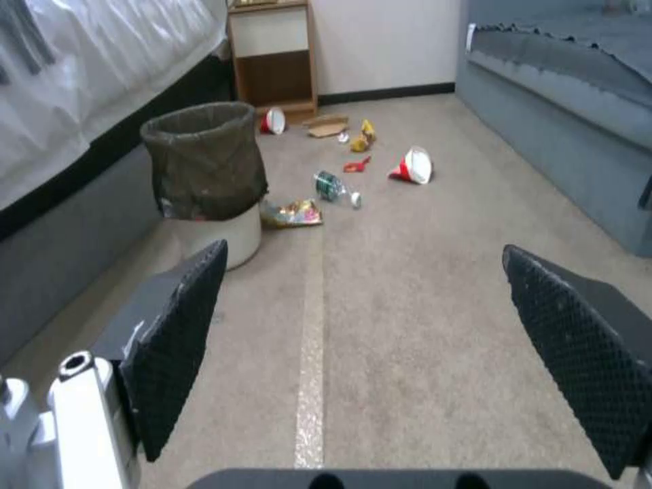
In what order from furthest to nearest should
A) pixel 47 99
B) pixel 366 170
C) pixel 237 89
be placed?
pixel 237 89 → pixel 366 170 → pixel 47 99

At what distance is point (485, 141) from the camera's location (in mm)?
1268

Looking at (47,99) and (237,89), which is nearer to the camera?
(47,99)

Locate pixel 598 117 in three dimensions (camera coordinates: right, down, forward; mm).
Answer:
(619, -220, 738)

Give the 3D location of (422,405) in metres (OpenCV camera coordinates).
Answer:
(0.142, 0.174, 0.482)

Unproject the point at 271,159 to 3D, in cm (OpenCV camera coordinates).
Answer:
(-22.1, -26.4, 135.0)

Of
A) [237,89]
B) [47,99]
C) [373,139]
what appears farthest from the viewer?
[237,89]

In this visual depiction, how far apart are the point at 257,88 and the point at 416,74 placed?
90.7 centimetres

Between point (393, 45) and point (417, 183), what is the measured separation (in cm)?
103.7

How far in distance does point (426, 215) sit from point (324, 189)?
0.302m

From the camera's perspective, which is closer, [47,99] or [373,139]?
[47,99]

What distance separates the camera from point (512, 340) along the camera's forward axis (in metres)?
0.552

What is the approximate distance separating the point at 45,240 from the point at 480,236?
96.0cm

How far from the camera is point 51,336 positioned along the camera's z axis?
26.19 inches

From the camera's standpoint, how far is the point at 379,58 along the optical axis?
1851mm

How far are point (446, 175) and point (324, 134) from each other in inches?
24.92

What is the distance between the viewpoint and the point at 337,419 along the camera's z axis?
478 millimetres

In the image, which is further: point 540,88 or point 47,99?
point 540,88

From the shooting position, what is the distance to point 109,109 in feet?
2.491

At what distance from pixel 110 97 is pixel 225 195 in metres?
0.337

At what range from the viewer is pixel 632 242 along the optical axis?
68.1 cm

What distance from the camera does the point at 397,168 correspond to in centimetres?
106.6

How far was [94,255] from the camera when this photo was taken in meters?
0.799
